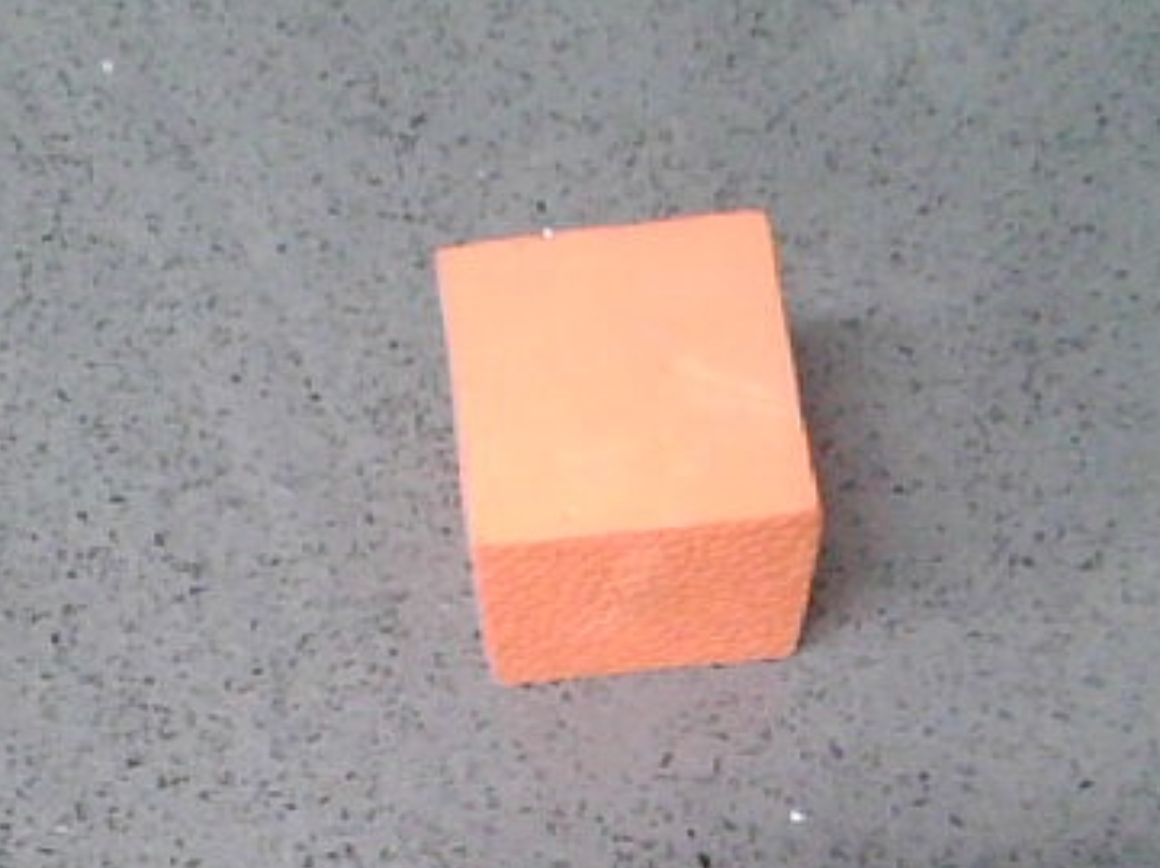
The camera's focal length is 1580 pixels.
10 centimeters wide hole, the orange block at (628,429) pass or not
Yes
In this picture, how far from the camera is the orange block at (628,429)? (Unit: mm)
264 millimeters
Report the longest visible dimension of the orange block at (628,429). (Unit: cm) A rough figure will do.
8 centimeters
